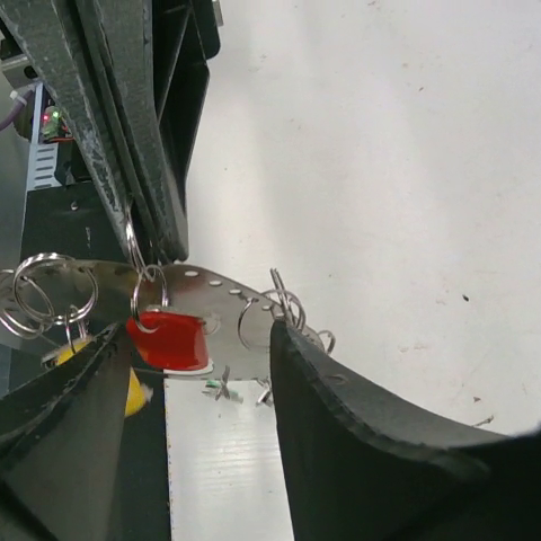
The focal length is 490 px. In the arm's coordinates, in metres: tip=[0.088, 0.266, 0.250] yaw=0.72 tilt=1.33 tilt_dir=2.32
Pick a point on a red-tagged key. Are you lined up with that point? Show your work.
Red-tagged key: pixel (171, 348)
Where the gripper would land if lowered vertically: (199, 332)
Offset right in the image ≈ -0.007 m
Offset up in the image ≈ -0.008 m
Image right, in the arm's axes = (cos(yaw), sin(yaw)) = (cos(0.72), sin(0.72)) = (0.752, 0.659)
Image up, in the arm's axes = (-sin(yaw), cos(yaw)) = (-0.659, 0.752)
Move = offset right × image right + offset up × image up = -0.007 × (0.752, 0.659) + (-0.008) × (-0.659, 0.752) = (0.000, -0.011) m
New position = tip + move = (0.088, 0.266) + (0.000, -0.011) = (0.088, 0.255) m
Distance to move = √(0.000² + (-0.011)²) = 0.011 m
Lined up (within 0.02 m)? 0.011 < 0.02, so yes
